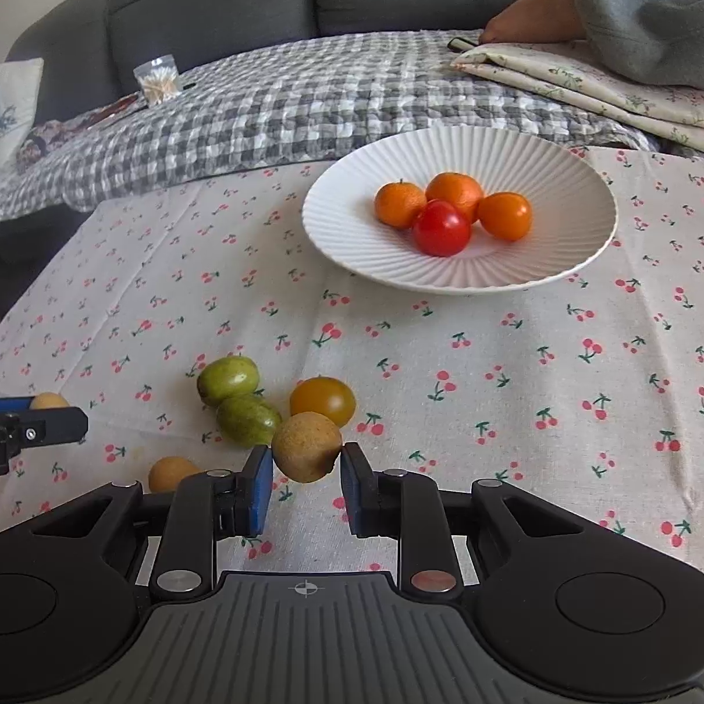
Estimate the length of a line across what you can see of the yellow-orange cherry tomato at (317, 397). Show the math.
Physical span ≈ 3.2 cm
Endpoints: (292, 391), (356, 407)
Span in the image = sqrt((356 - 292)^2 + (407 - 391)^2) = 66 px
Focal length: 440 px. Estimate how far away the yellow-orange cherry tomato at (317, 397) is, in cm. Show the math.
Distance from the camera = focal length * physical span / span in the image = 440 * 3.2 / 66 = 21.3 cm
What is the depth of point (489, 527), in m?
0.07
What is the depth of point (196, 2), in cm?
75.8
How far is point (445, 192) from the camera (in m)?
0.27
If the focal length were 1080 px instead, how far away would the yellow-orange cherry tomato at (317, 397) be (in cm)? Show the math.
Distance from the camera = focal length * physical span / span in the image = 1080 * 3.2 / 66 = 52.4 cm
